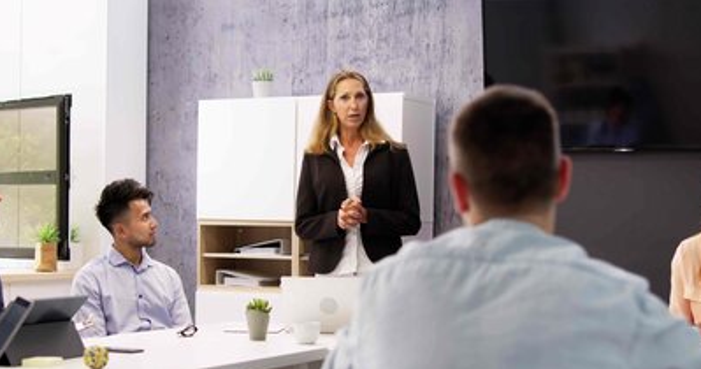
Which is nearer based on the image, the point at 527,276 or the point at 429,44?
the point at 527,276

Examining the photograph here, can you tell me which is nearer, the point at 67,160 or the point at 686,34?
the point at 686,34

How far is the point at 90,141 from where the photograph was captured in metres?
7.79

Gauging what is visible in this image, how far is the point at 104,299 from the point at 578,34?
9.65 feet

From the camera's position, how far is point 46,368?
3.24 m

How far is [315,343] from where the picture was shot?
13.2 feet

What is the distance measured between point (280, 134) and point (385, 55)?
0.81 m

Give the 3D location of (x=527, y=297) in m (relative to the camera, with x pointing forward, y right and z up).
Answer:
(1.67, 0.24, -0.15)

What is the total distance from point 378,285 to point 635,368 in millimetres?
384

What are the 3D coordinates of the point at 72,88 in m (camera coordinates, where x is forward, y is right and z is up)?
(7.88, -1.78, 0.61)

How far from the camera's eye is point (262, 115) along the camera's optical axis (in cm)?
735

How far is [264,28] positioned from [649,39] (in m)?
2.67

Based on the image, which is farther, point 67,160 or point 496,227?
point 67,160

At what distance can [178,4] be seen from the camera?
8160 millimetres

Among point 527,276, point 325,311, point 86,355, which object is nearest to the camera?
point 527,276

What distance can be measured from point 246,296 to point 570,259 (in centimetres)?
567

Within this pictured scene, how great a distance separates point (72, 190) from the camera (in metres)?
7.84

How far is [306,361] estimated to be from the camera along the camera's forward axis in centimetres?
378

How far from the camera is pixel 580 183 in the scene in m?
6.34

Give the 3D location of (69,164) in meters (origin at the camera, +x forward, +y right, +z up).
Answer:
(7.74, -1.78, 0.13)

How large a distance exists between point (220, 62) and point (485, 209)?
250 inches

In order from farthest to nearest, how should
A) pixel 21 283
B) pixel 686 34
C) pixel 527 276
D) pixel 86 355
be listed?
pixel 21 283, pixel 686 34, pixel 86 355, pixel 527 276

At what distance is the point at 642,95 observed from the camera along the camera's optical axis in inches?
242
